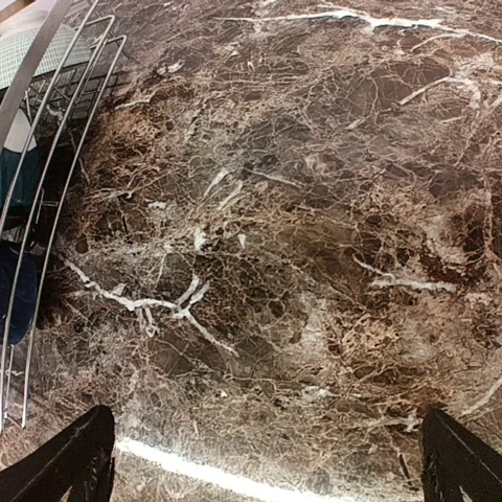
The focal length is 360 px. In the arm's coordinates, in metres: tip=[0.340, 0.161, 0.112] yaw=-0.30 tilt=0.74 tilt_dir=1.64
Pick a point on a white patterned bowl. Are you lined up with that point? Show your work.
White patterned bowl: pixel (0, 63)
Going straight down, the gripper lands at: (326, 385)
Error right in the picture ~ -0.208 m
Error up in the picture ~ 0.214 m
Picture right, in the arm's axes = (cos(yaw), sin(yaw)) = (cos(-0.30), sin(-0.30)) = (0.955, -0.296)
Picture up, in the arm's axes = (-sin(yaw), cos(yaw)) = (0.296, 0.955)
Move = error right * picture right + error up * picture up = -0.208 * (0.955, -0.296) + 0.214 * (0.296, 0.955) = (-0.135, 0.266) m
New position = tip + move = (0.340, 0.161) + (-0.135, 0.266) = (0.205, 0.427) m
Length of the move = sqrt((-0.135)**2 + 0.266**2) = 0.298 m
Lined up (within 0.02 m)? 0.298 >= 0.02, so no
